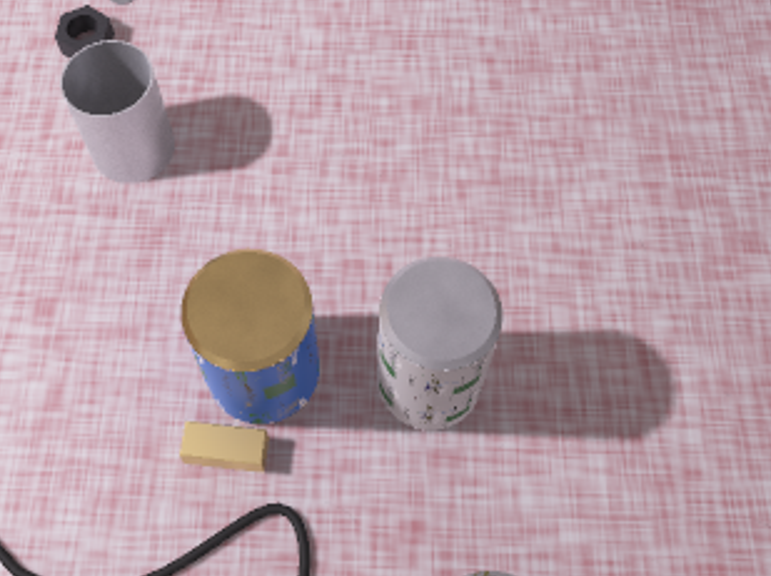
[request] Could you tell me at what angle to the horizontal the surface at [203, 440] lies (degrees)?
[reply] 0
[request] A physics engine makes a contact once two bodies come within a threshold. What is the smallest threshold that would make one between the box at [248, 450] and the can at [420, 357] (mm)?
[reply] 75
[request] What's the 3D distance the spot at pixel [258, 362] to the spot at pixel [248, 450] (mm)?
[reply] 93
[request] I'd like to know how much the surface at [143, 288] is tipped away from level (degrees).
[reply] 0
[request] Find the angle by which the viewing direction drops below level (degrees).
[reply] 66
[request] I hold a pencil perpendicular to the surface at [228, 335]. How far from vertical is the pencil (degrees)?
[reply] 0
